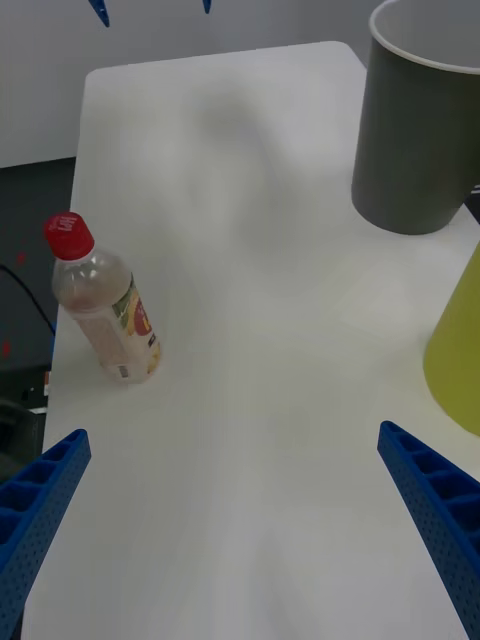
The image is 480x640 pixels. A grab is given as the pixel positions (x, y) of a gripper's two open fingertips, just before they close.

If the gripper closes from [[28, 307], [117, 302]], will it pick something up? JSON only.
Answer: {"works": false, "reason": "misses"}

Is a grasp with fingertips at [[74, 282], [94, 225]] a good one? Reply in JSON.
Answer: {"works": true}

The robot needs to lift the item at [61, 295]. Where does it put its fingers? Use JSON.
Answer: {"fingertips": [[44, 261], [109, 245]]}

